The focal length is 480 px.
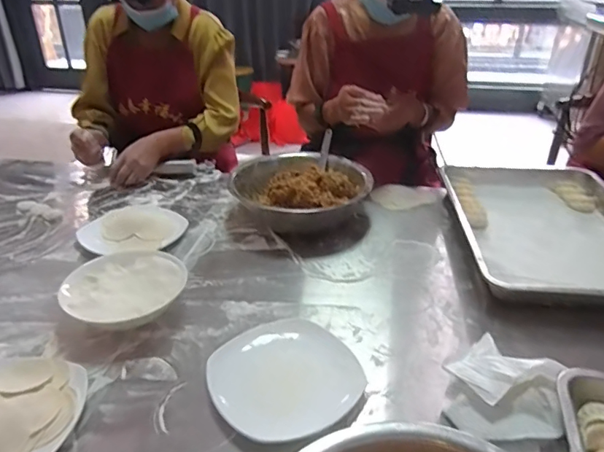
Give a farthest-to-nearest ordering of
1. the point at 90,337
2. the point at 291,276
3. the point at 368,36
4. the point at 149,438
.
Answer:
the point at 368,36 → the point at 291,276 → the point at 90,337 → the point at 149,438

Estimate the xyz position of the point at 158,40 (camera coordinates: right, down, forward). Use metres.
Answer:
(-0.343, -0.444, 1.138)

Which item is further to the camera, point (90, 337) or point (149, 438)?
point (90, 337)

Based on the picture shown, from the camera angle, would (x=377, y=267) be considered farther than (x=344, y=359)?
Yes

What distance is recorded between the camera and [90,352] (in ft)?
2.077

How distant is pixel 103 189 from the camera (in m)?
1.100

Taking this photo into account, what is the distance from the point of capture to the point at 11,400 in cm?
53.0

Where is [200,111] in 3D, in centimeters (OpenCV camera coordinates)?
(-25.3, -28.8, 119.2)

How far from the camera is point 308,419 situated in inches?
21.08

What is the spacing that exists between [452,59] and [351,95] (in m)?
0.303

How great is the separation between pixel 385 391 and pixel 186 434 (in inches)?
9.31

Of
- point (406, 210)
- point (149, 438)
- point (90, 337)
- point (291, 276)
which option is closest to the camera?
point (149, 438)

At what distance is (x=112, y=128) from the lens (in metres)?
1.223

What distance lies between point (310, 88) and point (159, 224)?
0.514m

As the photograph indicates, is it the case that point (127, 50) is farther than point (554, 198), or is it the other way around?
point (127, 50)

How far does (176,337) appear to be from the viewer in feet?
2.153

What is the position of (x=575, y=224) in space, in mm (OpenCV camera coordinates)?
(524, -3, 910)

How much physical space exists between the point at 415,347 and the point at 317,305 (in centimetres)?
15.6

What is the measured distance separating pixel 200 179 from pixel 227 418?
2.209 ft

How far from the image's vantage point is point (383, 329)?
671mm

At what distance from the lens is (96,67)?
47.66 inches

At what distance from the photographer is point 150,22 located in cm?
109.6

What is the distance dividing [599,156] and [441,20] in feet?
1.617
